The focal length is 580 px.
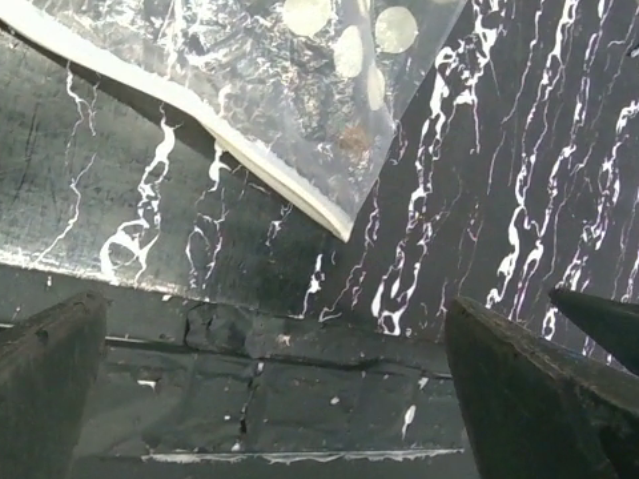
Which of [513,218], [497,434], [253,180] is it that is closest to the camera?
[497,434]

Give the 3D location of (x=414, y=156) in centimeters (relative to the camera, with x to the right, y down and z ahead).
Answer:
(6.9, -6.1, 42.6)

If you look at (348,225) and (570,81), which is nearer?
(348,225)

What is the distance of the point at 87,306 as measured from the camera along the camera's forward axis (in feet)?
0.445

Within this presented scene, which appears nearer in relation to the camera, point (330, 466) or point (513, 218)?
point (330, 466)

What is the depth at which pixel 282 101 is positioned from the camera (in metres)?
0.343

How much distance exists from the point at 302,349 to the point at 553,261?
0.305 metres

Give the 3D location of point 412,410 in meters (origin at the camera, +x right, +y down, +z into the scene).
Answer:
(0.076, 0.141, 0.483)

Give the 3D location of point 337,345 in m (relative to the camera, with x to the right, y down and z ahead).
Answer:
(0.012, 0.076, 0.416)

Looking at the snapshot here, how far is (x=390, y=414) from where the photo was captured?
1.526 feet

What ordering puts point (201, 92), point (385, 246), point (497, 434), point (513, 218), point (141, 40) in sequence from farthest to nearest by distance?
1. point (513, 218)
2. point (385, 246)
3. point (201, 92)
4. point (141, 40)
5. point (497, 434)

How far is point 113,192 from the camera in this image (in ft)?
0.947

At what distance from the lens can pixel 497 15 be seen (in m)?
0.455

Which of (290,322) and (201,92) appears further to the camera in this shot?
(290,322)

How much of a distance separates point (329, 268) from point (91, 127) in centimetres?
18.3

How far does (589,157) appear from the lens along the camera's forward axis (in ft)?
1.918

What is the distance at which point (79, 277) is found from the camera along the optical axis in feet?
0.939

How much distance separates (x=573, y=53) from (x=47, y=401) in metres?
0.546

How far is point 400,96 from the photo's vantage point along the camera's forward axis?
40.5 centimetres

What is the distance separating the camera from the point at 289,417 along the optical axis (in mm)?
397

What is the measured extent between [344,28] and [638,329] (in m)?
0.250

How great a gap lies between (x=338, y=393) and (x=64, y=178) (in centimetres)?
25.0

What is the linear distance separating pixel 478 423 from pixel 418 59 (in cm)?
32.9
